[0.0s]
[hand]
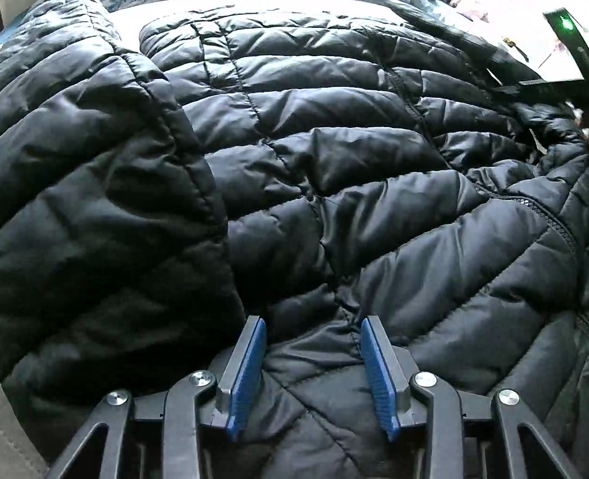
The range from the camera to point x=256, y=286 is 124 millimeters.
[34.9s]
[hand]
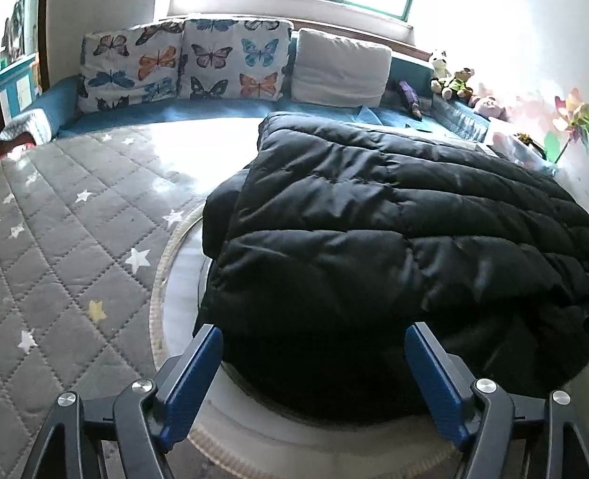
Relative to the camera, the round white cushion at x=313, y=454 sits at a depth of 140 millimeters.
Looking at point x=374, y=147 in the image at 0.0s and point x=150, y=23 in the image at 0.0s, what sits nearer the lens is point x=374, y=147 in the image at 0.0s.
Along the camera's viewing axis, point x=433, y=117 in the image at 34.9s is 1720 millimeters out.
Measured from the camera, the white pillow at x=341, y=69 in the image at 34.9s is 1465 millimeters away.
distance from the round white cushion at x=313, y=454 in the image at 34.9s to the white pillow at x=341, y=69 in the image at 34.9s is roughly 1746 millimeters
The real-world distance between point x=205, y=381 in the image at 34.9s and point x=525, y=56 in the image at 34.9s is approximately 2030 millimeters.
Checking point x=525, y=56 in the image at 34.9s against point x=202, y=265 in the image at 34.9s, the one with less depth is point x=202, y=265 in the image at 34.9s.
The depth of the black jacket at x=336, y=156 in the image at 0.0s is 153 millimeters.
